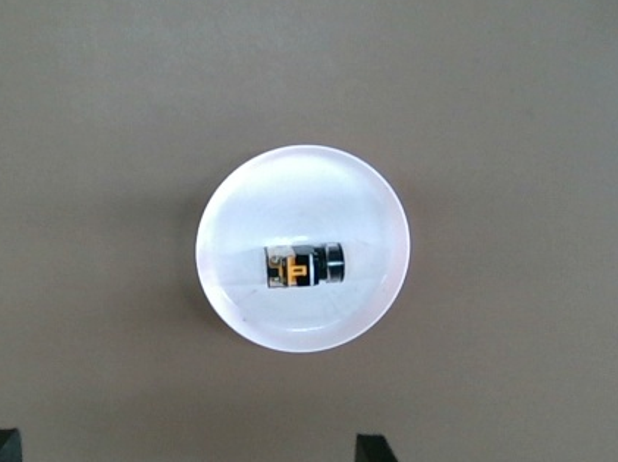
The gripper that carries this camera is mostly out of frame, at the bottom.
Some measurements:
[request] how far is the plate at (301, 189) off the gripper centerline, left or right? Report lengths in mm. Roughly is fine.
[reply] 74 mm to the right
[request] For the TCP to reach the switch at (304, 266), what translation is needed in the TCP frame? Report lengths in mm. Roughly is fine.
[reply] 75 mm to the right, 3 mm up, 312 mm forward
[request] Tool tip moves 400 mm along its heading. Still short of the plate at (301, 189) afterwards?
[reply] no
